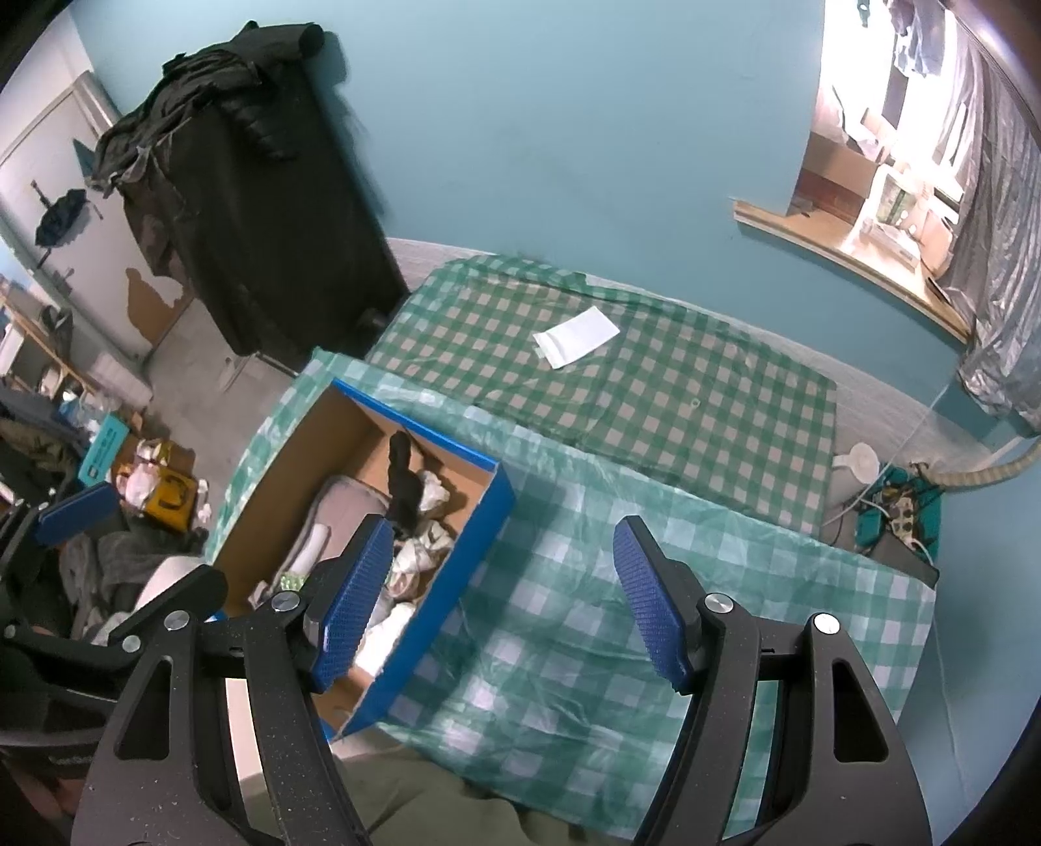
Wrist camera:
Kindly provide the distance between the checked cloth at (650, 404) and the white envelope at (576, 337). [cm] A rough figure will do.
roughly 24 cm
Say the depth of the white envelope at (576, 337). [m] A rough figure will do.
The white envelope at (576, 337) sits about 0.93 m away.
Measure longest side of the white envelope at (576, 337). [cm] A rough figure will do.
Around 19 cm long.
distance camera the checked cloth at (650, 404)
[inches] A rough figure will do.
32 in, roughly.
